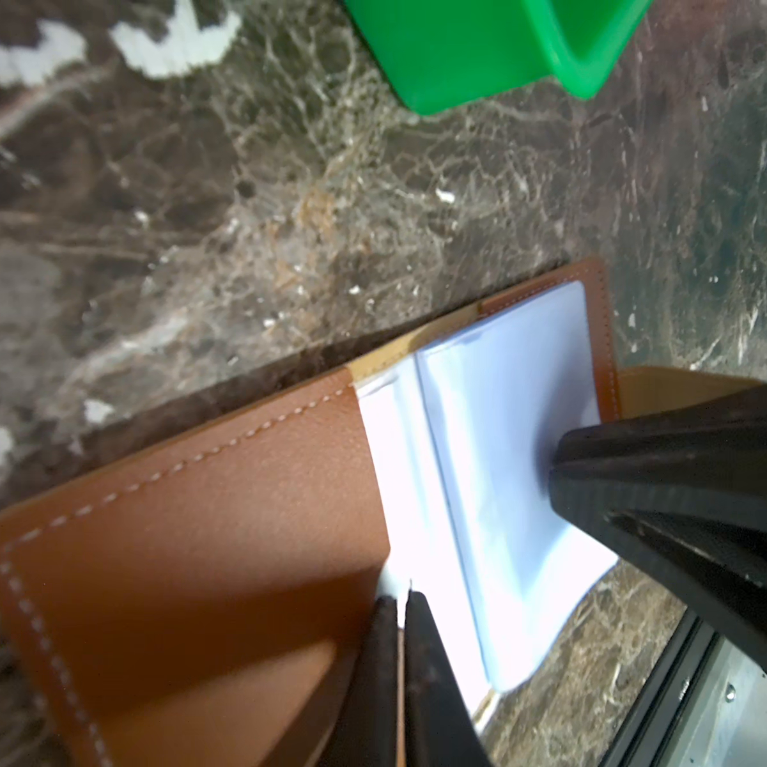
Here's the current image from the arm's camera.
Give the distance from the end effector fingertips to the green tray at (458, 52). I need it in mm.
105 mm.
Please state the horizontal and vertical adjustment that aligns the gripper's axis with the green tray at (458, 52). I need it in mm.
12 mm to the right, 100 mm up.
